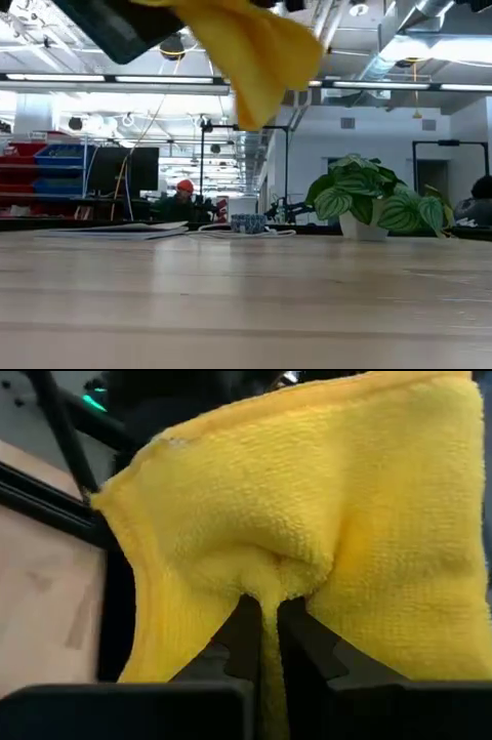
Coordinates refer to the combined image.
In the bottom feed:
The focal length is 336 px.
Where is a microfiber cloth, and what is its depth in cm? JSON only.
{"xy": [322, 534], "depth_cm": 9.6}
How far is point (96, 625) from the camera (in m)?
0.35
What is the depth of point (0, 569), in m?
0.33
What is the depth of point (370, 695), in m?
0.04
